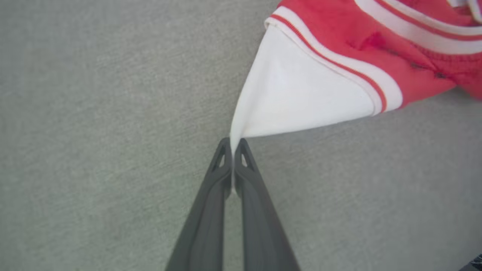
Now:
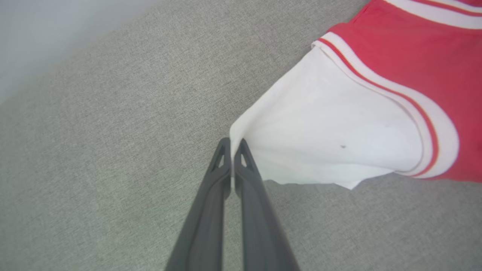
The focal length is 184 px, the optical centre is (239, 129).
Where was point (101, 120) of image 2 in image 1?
out of view
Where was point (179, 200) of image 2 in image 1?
[106, 57]
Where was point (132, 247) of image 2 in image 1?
[52, 100]
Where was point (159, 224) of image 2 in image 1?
[82, 78]
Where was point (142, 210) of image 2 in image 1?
[67, 67]
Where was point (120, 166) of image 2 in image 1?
[53, 30]
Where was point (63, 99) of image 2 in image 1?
out of view
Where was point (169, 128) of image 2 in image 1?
out of view
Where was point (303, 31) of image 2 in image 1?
out of view
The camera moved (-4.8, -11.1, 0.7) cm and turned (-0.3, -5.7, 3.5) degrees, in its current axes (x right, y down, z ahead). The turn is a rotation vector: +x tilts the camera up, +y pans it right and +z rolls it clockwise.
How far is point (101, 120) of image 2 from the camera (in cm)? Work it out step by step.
Same point in image 1: out of view, so can't triangulate
Estimated depth ≈ 17.2 cm
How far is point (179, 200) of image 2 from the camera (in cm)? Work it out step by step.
Same point in image 1: (106, 57)
Lens distortion: small
Corrected for the turn = (106, 57) rotated by (0.3, 5.7, -3.5) degrees = (128, 68)
Parallax in y = 68 − 200 = -132 px
Pixels from centre = 68 − 129 = -61 px
Depth = (focal length × move down − pixels from centre × move ahead) / parallax = (184 × (-11.1) − (-61) × 0.7) / (-132) = (-2042.4 − (-42.7)) / (-132) = -1999.7 / (-132) = 15.1 cm
